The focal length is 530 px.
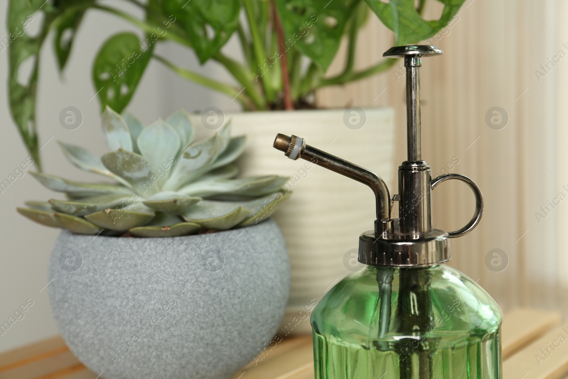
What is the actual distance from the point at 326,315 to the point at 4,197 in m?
0.72

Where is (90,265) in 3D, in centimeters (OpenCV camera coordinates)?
(-15, 6, 41)

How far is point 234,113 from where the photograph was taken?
1.86 feet

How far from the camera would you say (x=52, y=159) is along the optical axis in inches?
37.2

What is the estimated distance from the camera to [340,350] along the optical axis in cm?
34

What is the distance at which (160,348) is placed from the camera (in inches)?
15.7

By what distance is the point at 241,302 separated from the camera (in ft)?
1.35

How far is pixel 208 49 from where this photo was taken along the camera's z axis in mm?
490

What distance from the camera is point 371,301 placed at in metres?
0.34

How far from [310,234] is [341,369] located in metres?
0.21

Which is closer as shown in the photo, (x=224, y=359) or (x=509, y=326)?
(x=224, y=359)

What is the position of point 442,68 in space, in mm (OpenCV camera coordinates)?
(240, -183, 803)

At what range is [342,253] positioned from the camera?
21.7 inches

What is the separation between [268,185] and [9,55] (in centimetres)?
32

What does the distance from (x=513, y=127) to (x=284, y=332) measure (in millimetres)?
439

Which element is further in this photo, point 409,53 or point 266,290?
point 266,290

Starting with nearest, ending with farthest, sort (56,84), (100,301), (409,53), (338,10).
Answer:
1. (409,53)
2. (100,301)
3. (338,10)
4. (56,84)

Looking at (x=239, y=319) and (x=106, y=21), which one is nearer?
(x=239, y=319)

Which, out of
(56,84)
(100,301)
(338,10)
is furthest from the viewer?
(56,84)

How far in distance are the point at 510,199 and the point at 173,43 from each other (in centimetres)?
75

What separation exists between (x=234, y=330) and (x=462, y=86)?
55 centimetres

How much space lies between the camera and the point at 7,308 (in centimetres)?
88

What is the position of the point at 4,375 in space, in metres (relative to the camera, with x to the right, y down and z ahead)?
(-0.27, 0.18, 0.51)
